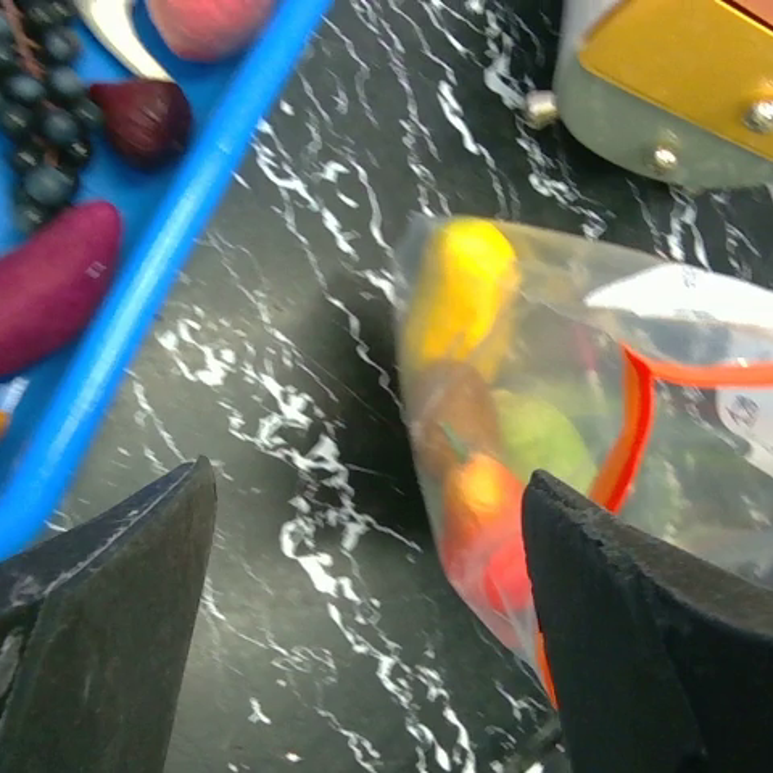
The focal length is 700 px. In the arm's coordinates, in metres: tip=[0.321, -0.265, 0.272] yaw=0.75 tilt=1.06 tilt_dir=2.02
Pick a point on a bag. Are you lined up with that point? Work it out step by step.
Bag: pixel (702, 419)
Where the gripper would land if lowered straight down: (155, 477)
Offset right in the picture ≈ 0.117 m
Offset up in the picture ≈ 0.017 m
Picture right, in the arm's axes = (cos(yaw), sin(yaw)) = (cos(0.75), sin(0.75)) = (0.732, 0.682)
Picture up, in the arm's axes = (-sin(yaw), cos(yaw)) = (-0.682, 0.732)
Move = offset right · picture right + offset up · picture up = 0.117 · (0.732, 0.682) + 0.017 · (-0.682, 0.732) = (0.074, 0.092) m
Goal = tip + move = (0.321, -0.265) + (0.074, 0.092) = (0.395, -0.173) m
Distance to move = √(0.074² + 0.092²) = 0.118 m
Lined up (within 0.02 m)? 0.118 ≥ 0.02, so no
